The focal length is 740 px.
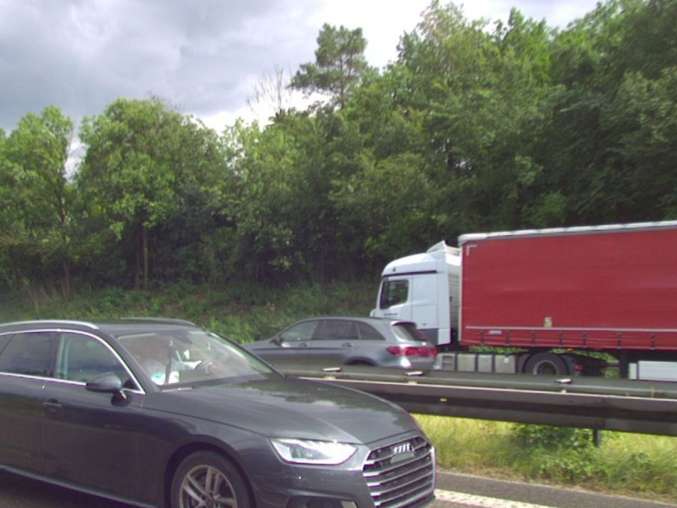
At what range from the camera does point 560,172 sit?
1498 inches

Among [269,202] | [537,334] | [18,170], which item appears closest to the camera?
[537,334]

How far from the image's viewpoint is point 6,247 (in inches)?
2199

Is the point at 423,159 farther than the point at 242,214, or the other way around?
the point at 242,214

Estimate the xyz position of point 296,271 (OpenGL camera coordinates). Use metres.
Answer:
(-2.53, -0.97, -43.99)

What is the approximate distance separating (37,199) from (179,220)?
493 inches

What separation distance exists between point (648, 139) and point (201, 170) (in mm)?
28623

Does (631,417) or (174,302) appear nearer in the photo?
(631,417)

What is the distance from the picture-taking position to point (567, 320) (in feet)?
64.7

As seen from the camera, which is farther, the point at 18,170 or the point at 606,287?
the point at 18,170

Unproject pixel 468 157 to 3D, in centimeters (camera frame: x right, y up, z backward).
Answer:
(606, 450, -3822)

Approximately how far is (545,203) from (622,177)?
3.35 m

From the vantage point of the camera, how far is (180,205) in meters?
50.9

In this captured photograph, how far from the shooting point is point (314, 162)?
43463 millimetres

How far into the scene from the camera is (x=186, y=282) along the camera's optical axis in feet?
183

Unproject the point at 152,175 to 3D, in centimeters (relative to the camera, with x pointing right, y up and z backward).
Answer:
(-1267, 530, -4960)

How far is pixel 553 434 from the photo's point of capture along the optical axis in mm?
7486

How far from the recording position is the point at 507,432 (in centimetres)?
844

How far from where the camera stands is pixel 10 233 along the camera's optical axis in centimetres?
5559

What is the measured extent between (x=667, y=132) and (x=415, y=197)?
37.6 feet

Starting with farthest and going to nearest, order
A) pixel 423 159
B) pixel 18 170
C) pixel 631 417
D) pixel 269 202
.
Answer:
pixel 18 170, pixel 269 202, pixel 423 159, pixel 631 417

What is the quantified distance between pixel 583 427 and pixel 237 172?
1790 inches

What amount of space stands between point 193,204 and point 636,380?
42224 millimetres
